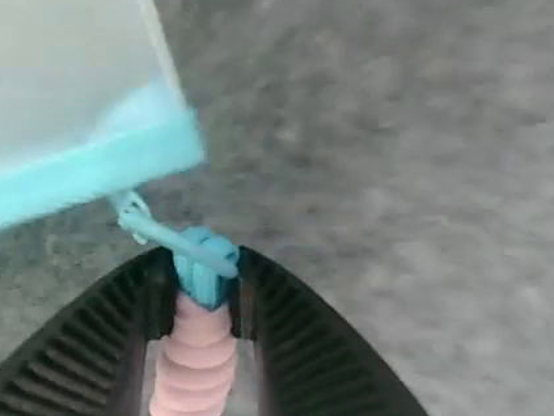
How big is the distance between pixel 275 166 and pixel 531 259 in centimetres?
8.4

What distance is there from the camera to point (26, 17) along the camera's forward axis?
136mm

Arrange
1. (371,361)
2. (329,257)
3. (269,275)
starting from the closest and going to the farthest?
(371,361) < (269,275) < (329,257)

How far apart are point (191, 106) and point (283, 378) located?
0.260ft

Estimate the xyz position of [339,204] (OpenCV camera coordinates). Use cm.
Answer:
(1.8, -0.1, 16.6)

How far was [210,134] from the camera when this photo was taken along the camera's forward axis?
153 mm

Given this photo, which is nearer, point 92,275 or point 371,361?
point 371,361

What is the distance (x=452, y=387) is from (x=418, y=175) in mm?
71

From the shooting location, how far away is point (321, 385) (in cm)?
9.3

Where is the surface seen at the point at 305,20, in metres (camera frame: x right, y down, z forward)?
(0.007, -0.048, 0.148)

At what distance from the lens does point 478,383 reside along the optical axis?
7.64 inches

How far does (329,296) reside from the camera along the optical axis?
175 mm

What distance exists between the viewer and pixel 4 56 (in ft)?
0.451

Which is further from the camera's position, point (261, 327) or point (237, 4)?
point (237, 4)

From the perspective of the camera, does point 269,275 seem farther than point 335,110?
No

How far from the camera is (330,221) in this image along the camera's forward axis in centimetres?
16.8

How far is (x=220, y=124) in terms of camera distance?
153 mm

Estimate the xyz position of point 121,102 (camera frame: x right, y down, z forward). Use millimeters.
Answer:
(-39, -27, 146)

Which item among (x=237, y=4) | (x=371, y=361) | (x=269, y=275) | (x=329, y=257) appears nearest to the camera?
(x=371, y=361)

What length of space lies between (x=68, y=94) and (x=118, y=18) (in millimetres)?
23

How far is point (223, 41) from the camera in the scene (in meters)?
0.146

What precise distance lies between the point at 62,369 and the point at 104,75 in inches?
3.08

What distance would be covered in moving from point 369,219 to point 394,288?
24mm
